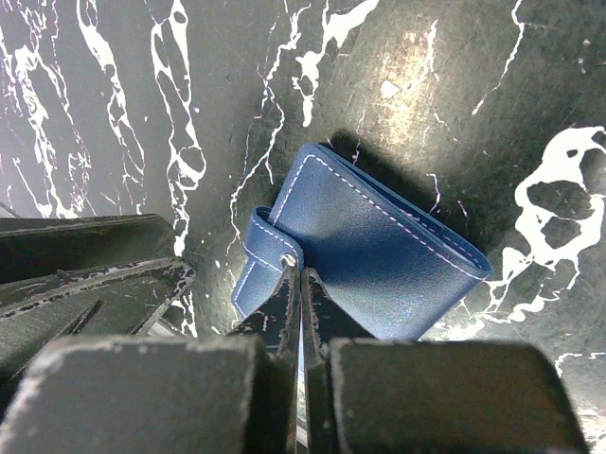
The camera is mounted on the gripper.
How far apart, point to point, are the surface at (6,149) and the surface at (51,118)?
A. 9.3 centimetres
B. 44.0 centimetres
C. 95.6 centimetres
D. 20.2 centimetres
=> A
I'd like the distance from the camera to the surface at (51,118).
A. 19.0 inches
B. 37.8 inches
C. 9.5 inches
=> C
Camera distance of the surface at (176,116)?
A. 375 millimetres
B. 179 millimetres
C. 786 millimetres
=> B
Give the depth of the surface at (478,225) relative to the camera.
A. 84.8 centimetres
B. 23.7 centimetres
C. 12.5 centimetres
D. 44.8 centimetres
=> C
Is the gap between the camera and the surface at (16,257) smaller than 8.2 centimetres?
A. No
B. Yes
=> A
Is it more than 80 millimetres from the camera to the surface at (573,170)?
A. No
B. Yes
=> B
